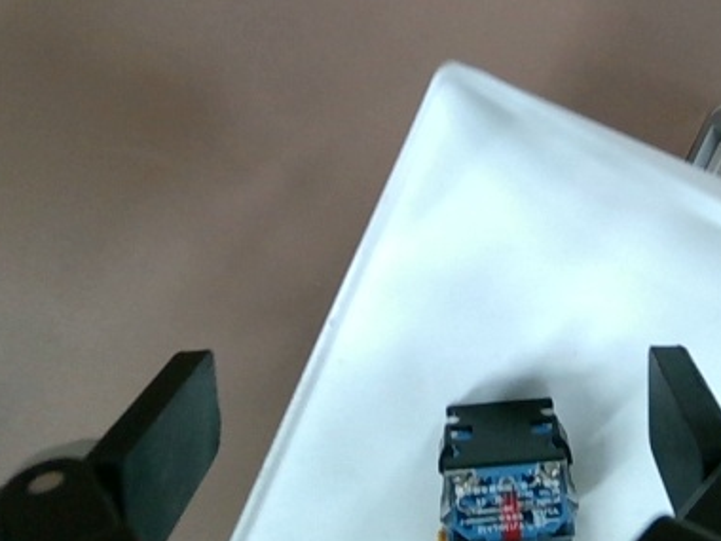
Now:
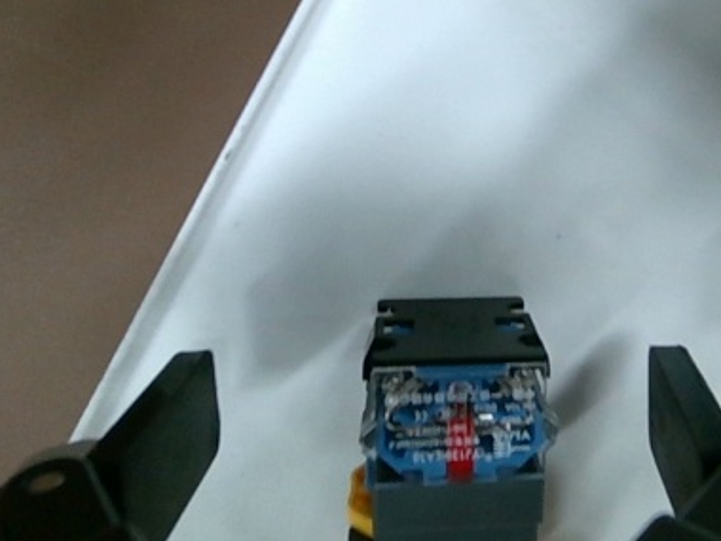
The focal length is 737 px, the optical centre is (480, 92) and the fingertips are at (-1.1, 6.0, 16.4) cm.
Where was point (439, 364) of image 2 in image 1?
[490, 466]
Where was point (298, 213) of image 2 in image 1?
[383, 352]
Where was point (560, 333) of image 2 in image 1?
[580, 427]
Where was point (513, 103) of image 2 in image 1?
[531, 264]
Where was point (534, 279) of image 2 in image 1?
[559, 385]
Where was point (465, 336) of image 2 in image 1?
[509, 439]
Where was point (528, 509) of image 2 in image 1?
out of view
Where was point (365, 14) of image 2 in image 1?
[418, 217]
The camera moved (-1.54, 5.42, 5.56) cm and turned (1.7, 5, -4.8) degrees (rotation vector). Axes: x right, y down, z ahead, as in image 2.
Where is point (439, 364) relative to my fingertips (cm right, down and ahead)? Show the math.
Same point in image 1: (490, 466)
Lens distortion: small
With the camera's turn undone = (490, 466) rotated by (-1.7, -5, 4.8) degrees = (392, 492)
Shift in y = 492 - 364 = 128 px
Pixels from centre = 492 - 92 = 400 px
Depth = (focal length * move down - pixels from centre * move ahead) / shift = (737 * 5.42 - 400 * 5.56) / 128 = (3994.54 - 2224) / 128 = 1770.54 / 128 = 13.8 cm
Right of the camera = (x - centre x) * depth / focal length = (439 - 480) * 13.8 / 737 = -0.8 cm
Down from the camera = (y - centre y) * depth / focal length = (364 - 92) * 13.8 / 737 = 5.1 cm
From the fingertips = (right, down, depth) - fingertips = (-0.8, 5.1, 13.8) - (-1.1, 6.0, 16.4) = (0.3, -0.9, -2.6) cm
Is that point where the fingertips would close? maybe
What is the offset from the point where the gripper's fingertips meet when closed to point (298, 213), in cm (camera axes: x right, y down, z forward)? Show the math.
Same point in image 1: (383, 352)
Lens distortion: small
With the camera's turn undone = (383, 352) rotated by (-1.7, -5, 4.8) degrees = (292, 369)
Shift in y = 369 - 213 = 156 px
Pixels from centre = 369 - 92 = 277 px
Depth = (focal length * move down - pixels from centre * move ahead) / shift = (737 * 5.42 - 277 * 5.56) / 156 = (3994.54 - 1540.12) / 156 = 2454.42 / 156 = 15.7 cm
Right of the camera = (x - centre x) * depth / focal length = (298 - 480) * 15.7 / 737 = -3.9 cm
Down from the camera = (y - centre y) * depth / focal length = (213 - 92) * 15.7 / 737 = 2.6 cm
From the fingertips = (right, down, depth) - fingertips = (-3.9, 2.6, 15.7) - (-1.1, 6.0, 16.4) = (-2.8, -3.4, -0.7) cm
Is that point where the fingertips would close? no
